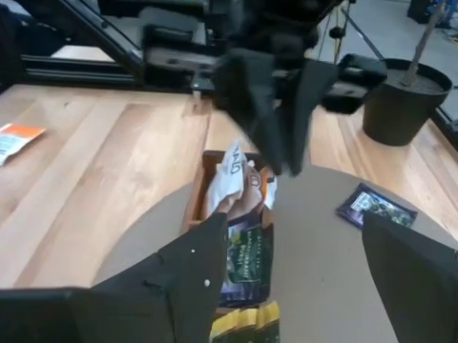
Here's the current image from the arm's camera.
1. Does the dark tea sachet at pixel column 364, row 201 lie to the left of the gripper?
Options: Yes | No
No
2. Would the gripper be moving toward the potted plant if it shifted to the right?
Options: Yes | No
Yes
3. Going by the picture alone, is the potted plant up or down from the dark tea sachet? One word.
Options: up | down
up
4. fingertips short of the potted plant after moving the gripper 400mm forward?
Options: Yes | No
No
